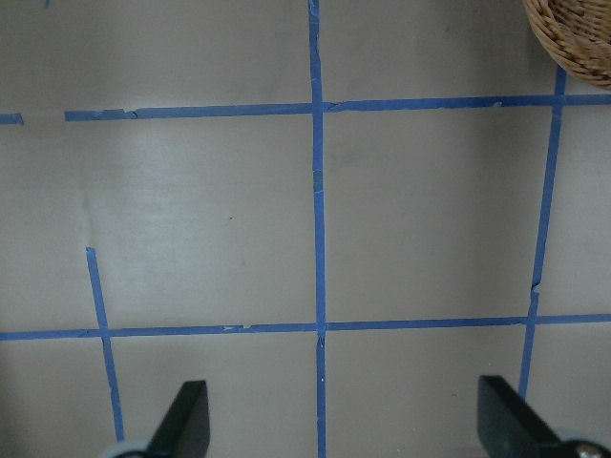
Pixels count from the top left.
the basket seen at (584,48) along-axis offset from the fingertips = 0.250m
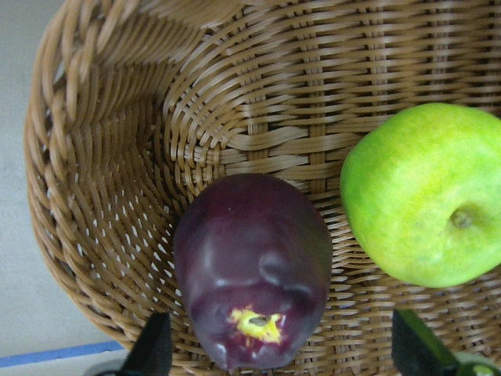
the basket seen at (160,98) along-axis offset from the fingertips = 0.035m
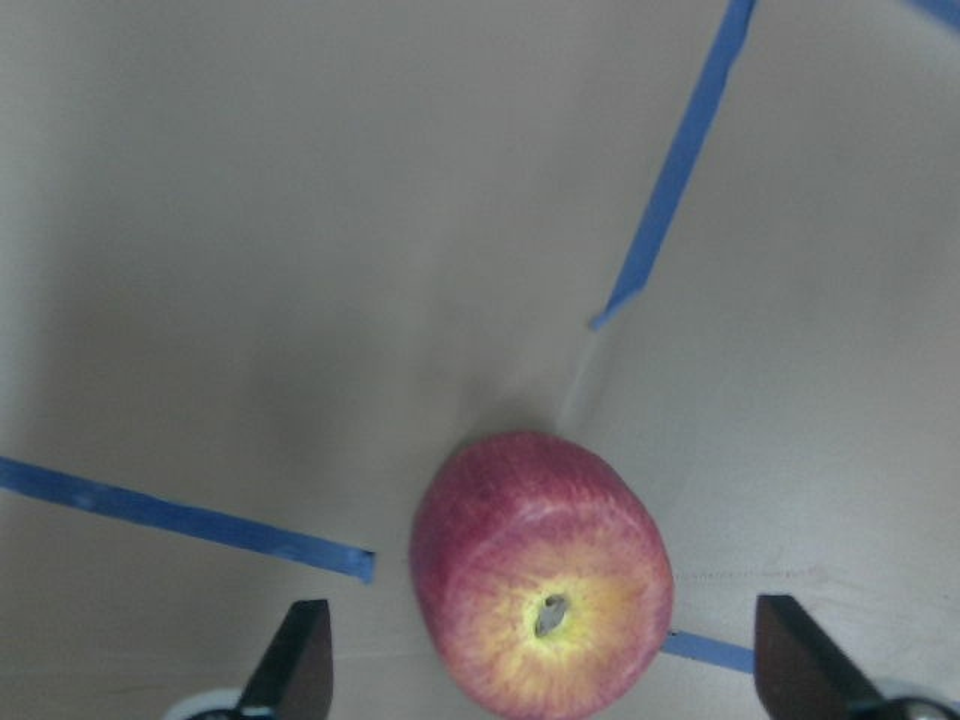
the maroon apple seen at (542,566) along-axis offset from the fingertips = 0.013m
